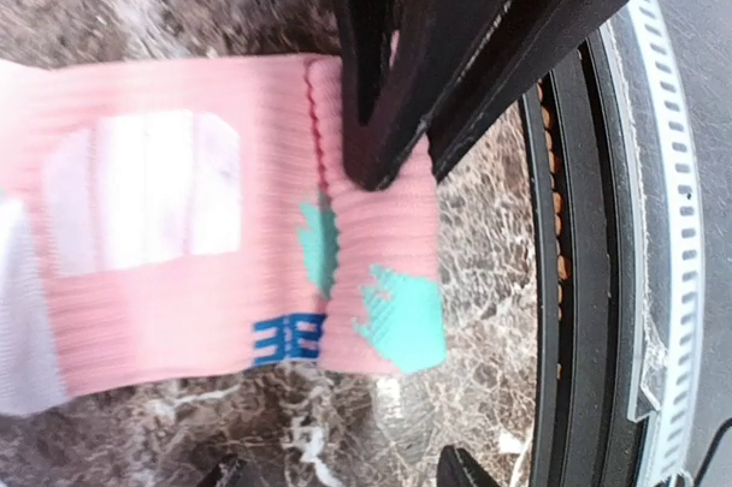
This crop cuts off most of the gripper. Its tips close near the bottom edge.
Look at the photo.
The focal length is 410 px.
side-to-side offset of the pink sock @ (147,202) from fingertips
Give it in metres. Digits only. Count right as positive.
-0.050

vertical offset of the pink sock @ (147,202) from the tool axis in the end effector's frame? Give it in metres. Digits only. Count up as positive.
0.060

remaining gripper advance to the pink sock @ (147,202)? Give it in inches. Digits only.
1.2

